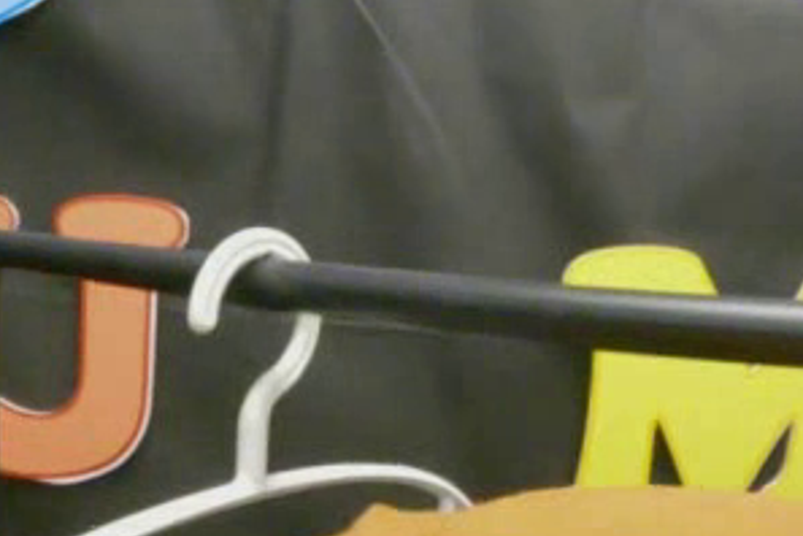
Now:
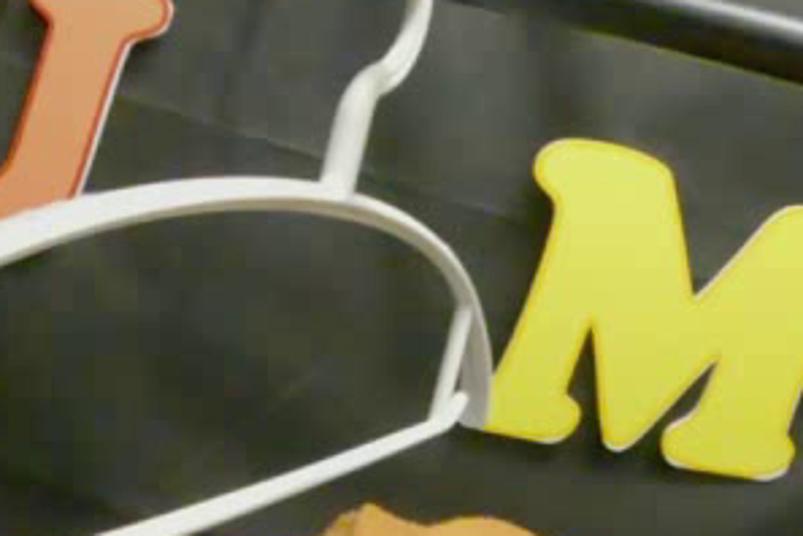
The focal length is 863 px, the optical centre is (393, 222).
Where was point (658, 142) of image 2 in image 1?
[678, 230]
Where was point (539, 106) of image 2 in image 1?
[561, 226]
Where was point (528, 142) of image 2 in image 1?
[552, 255]
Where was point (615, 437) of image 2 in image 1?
hidden
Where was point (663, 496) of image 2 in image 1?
out of view
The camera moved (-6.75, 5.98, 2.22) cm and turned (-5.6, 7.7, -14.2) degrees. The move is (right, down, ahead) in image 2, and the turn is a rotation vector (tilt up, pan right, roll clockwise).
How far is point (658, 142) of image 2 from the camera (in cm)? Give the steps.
Match in image 1: (678, 230)
Lens distortion: too large to triangulate
Depth by eye ≈ 66.9 cm
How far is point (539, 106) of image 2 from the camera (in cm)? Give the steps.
Match in image 1: (561, 226)
Lens distortion: too large to triangulate
Depth by eye ≈ 65.6 cm
